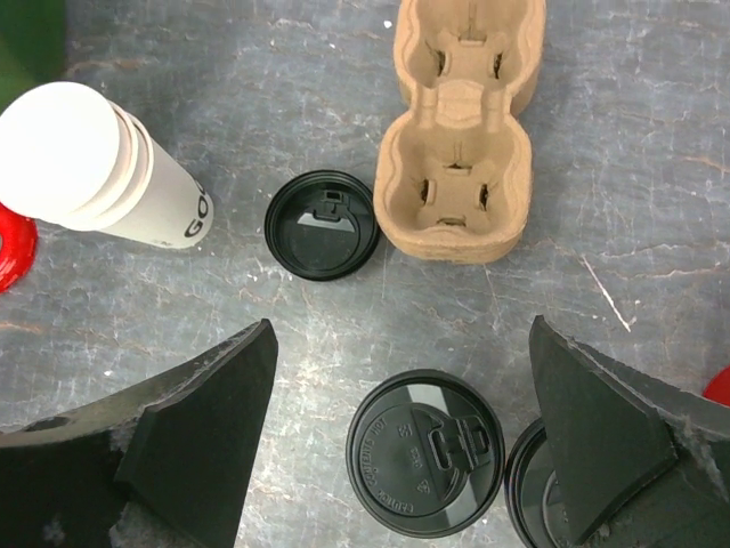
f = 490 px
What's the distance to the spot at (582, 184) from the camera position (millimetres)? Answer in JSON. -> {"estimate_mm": 393}
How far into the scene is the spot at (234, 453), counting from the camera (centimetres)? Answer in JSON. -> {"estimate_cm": 11.6}
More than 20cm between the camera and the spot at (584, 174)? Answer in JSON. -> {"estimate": true}
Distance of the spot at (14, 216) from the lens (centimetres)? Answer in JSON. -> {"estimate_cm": 48.5}
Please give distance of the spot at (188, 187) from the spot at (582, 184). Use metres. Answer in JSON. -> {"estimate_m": 0.320}
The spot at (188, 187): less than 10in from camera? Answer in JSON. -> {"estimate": false}
